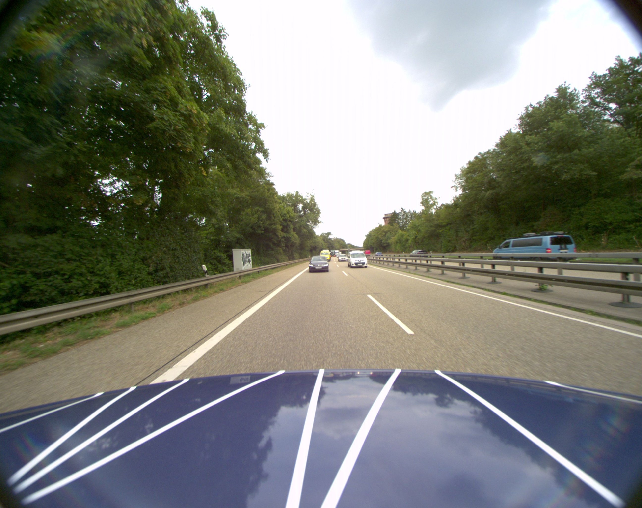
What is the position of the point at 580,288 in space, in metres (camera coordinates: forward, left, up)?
(5.83, -6.67, -0.84)

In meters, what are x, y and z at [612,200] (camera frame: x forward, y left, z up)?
(20.78, -26.77, 5.19)

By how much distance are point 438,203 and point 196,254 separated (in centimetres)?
6866

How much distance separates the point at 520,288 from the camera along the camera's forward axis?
331 inches

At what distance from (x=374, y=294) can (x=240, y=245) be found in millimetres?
17365

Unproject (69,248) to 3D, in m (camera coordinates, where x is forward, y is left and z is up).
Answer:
(6.50, 7.30, 0.22)

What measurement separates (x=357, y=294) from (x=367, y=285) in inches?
112

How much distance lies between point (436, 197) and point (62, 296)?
74.2 meters

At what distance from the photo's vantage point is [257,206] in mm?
24548

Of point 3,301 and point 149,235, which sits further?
point 149,235

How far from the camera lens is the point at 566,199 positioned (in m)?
23.0

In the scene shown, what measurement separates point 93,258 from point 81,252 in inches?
12.3

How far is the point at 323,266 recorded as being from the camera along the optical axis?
1926 centimetres

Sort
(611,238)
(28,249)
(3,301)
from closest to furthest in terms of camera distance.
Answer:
(3,301), (28,249), (611,238)

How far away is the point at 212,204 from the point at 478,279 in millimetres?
14355

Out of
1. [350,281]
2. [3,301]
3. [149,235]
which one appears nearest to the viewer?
[3,301]

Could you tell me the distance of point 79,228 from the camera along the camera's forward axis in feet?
22.7

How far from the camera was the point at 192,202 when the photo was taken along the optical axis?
13.7m

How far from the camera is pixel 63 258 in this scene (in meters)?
6.08

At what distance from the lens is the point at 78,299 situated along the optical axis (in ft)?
20.8

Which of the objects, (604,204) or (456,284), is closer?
(456,284)

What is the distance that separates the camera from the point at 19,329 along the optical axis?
3.84 meters

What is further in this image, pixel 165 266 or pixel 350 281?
pixel 350 281
